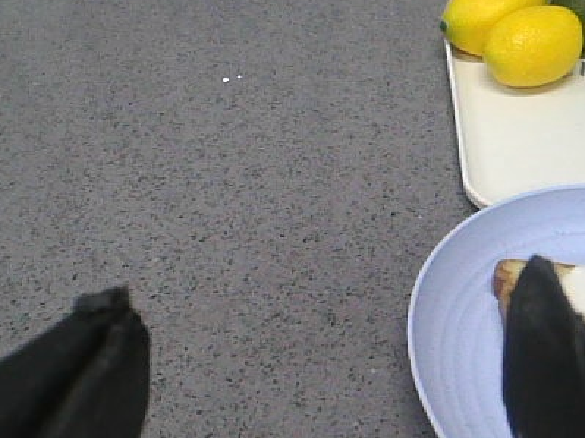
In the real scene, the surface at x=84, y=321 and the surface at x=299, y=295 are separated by 29.5 cm, point to point.
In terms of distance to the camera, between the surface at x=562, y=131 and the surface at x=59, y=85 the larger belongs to the surface at x=59, y=85.
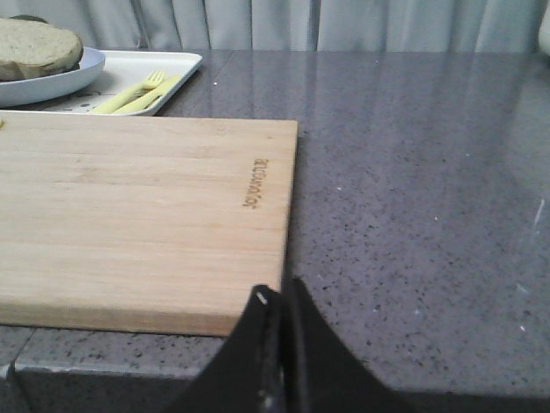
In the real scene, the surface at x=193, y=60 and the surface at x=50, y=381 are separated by 52.3 cm, point to point.
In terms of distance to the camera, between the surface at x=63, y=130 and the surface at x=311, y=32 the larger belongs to the surface at x=311, y=32.
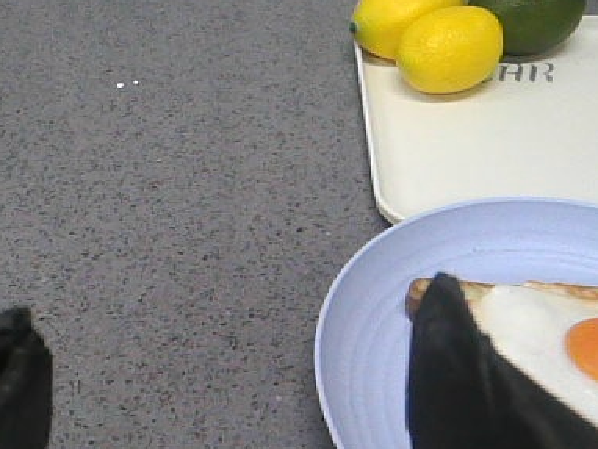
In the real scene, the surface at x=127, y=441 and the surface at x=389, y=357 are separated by 12.3 cm, point to point.
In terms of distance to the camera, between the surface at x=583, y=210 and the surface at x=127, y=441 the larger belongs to the surface at x=583, y=210.
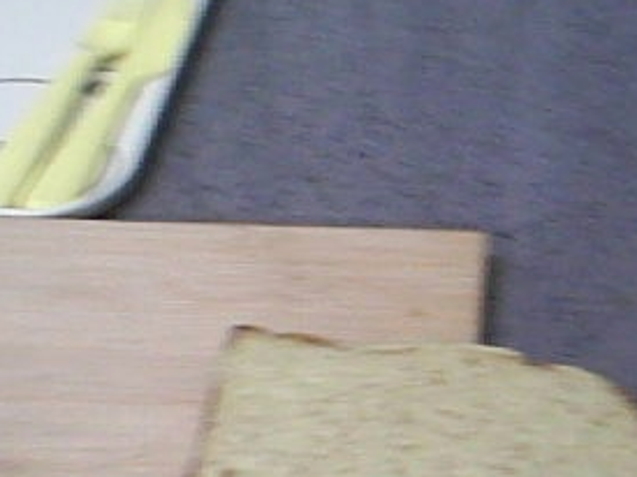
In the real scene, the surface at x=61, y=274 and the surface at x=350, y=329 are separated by 10.9 cm, point to point.
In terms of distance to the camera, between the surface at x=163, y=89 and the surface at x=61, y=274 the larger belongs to the surface at x=163, y=89.
